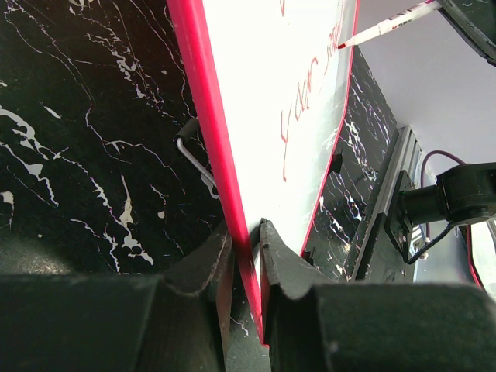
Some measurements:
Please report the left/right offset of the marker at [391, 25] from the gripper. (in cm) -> 11.8 cm to the right to line up with the marker at [391, 25].
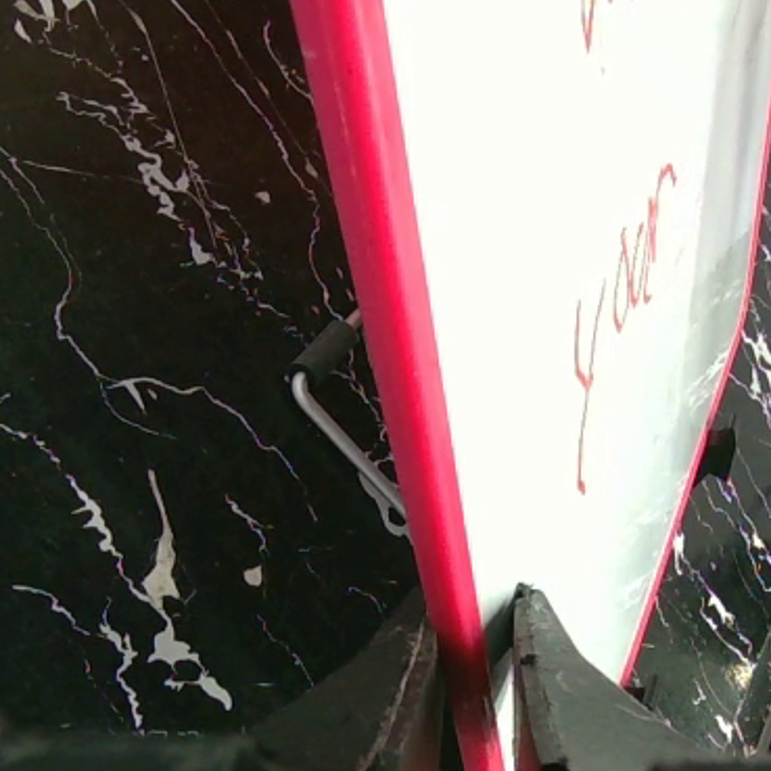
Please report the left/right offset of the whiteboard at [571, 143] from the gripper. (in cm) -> 1.5 cm to the right to line up with the whiteboard at [571, 143].
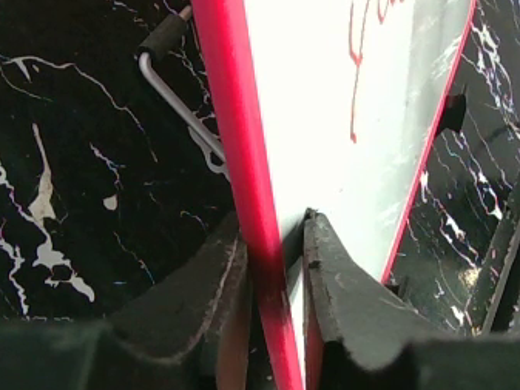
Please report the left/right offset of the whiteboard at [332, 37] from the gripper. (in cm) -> 1.3 cm to the right to line up with the whiteboard at [332, 37].
